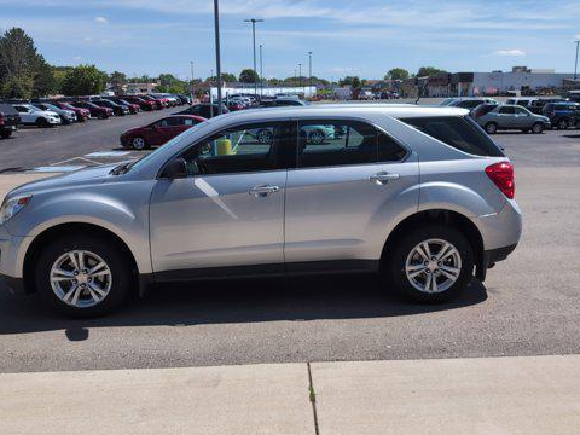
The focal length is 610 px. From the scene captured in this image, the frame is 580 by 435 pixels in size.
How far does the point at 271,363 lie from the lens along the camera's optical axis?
429cm

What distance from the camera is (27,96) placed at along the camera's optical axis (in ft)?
258

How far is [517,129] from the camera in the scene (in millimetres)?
31695

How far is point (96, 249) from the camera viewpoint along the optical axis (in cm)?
511

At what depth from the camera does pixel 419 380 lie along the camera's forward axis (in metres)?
3.91

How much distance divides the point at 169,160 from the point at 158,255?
81cm

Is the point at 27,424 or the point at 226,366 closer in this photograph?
the point at 27,424

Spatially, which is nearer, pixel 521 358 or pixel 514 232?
pixel 521 358

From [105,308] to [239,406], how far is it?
2077 mm

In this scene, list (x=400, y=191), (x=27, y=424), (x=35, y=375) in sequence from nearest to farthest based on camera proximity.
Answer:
(x=27, y=424), (x=35, y=375), (x=400, y=191)

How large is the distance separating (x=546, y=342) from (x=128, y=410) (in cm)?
302

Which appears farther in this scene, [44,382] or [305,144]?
[305,144]

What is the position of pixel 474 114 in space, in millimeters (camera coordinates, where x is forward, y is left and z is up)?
(30895, -9362, 5249)

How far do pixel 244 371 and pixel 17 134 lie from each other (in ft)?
111

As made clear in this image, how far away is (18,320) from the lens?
5.29 m

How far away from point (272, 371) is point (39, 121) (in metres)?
40.2

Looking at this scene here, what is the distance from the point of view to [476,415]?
11.3 feet

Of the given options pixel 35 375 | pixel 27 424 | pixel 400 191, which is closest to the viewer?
pixel 27 424

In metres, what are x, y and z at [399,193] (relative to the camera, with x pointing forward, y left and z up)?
(5.20, -0.93, 0.20)

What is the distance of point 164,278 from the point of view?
5.25 meters

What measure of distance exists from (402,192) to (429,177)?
28cm

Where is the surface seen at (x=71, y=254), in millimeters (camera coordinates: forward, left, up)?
(5130, 1810, -306)

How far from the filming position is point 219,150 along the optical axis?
17.4 ft
